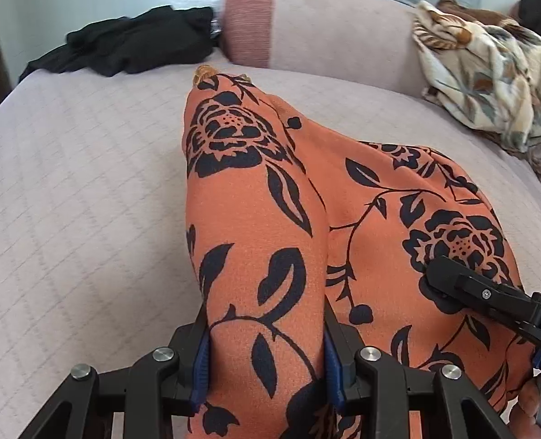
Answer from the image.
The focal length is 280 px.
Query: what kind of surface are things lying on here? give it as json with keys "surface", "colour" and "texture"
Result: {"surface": "padded, sofa-like seat", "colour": "pale beige", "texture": "quilted"}
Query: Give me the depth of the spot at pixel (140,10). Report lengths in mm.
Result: Approx. 627mm.
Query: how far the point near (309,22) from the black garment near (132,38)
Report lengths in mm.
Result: Approx. 362mm.
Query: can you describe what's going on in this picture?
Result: black gripper jaws at the bottom and right are around an orange cloth with a dark floral print, which is bunched up and hanging in folds. behind it is a pale quilted seat with a black cloth at the back left and a crumpled cream patterned cloth at the back right.
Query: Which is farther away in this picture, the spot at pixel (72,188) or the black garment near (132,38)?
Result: The black garment near (132,38).
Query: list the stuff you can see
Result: an orange cloth with dark flowers, black gripper jaws, a black cloth, a crumpled cream patterned cloth and a pale quilted seat.
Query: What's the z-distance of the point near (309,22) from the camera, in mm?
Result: Approx. 484mm.
